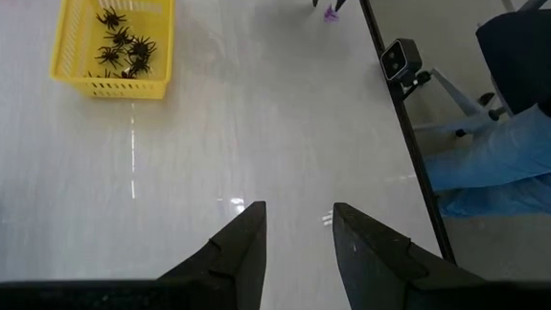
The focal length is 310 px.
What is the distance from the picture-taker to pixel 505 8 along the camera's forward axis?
1.927m

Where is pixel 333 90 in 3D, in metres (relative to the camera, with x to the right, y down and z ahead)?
(0.081, -0.089, 0.434)

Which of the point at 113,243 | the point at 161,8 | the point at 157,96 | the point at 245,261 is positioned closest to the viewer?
the point at 245,261

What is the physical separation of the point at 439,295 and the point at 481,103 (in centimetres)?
189.0

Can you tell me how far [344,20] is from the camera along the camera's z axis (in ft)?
1.587

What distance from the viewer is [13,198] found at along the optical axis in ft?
0.996

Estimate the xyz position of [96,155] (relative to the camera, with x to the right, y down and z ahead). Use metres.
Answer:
(-0.196, 0.000, 0.335)

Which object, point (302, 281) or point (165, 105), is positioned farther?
point (165, 105)

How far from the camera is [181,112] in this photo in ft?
1.224

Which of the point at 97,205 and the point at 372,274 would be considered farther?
the point at 97,205

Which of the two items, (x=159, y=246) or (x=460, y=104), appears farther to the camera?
(x=460, y=104)

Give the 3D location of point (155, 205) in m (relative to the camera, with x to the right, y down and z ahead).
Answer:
(-0.129, 0.055, 0.331)

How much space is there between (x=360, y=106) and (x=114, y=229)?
13.43 inches

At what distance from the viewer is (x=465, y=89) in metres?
1.617

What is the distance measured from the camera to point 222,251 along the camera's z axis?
69 mm

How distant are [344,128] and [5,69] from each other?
1.334ft

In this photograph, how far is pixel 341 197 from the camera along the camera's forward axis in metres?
0.383

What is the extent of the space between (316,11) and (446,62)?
146.7 cm

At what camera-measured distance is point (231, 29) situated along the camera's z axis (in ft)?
1.414

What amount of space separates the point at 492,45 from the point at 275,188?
104.4 cm

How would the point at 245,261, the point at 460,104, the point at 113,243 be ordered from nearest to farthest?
1. the point at 245,261
2. the point at 113,243
3. the point at 460,104

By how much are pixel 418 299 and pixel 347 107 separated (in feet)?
1.288

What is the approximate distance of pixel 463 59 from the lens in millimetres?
1686
